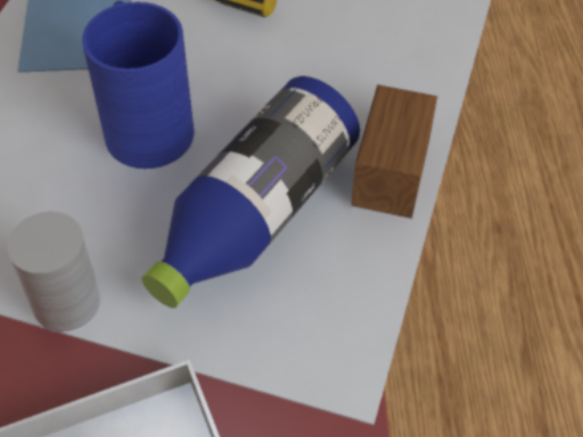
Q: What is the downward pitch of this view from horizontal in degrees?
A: 55
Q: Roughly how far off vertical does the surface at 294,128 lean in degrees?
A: 77
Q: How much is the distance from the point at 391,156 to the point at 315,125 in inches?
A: 2.3
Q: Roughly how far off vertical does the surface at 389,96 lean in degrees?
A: 90
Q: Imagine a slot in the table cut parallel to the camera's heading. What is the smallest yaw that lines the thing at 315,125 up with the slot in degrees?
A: 34
